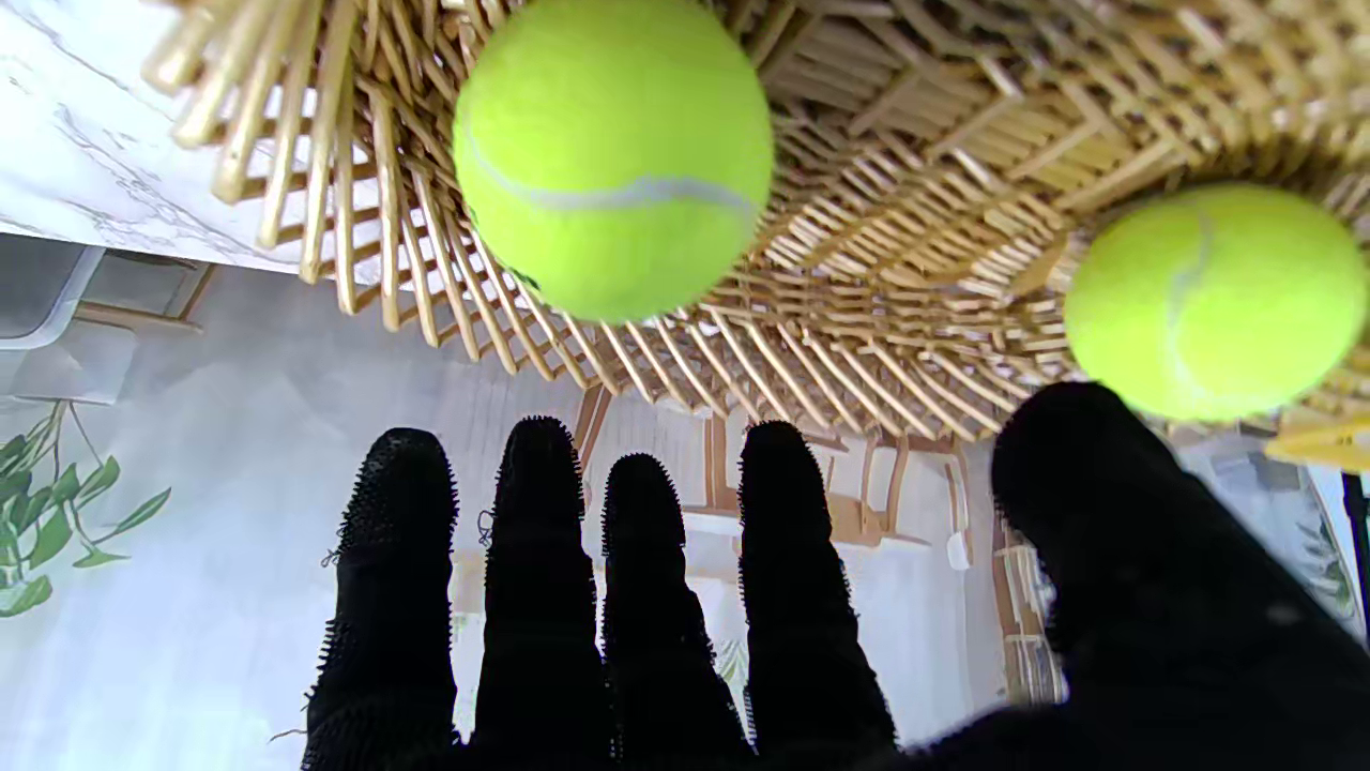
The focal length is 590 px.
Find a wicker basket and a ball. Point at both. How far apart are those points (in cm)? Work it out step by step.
Wicker basket: pixel (987, 119), depth ≈ 14.7 cm
Ball: pixel (1215, 298), depth ≈ 14.1 cm
Gap in the image plane ≈ 7.0 cm
Depth gap = 14.7 − 14.1 = 0.6 cm
Total distance = √(gap in the image plane² + depth gap²) = √(7.0² + 0.6²) = 7.0 cm
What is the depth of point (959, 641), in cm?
74.4
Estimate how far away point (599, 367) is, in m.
0.221
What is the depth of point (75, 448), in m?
0.435
